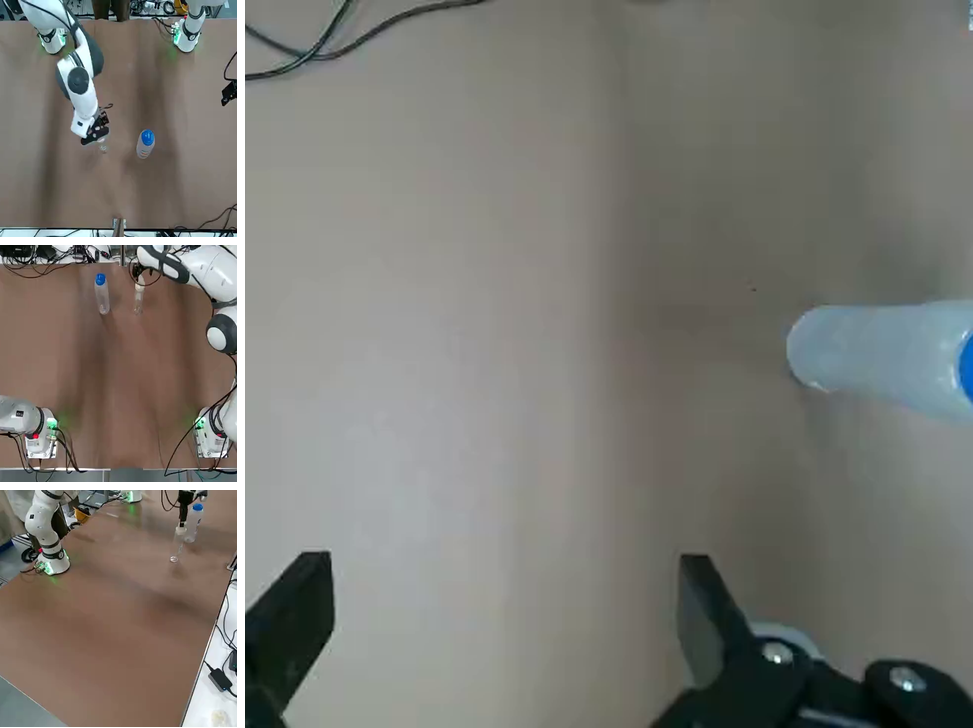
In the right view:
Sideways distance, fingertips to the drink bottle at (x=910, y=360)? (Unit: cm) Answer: right: 26.3 centimeters
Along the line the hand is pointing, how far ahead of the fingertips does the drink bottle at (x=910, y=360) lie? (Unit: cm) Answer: 26.3 centimeters
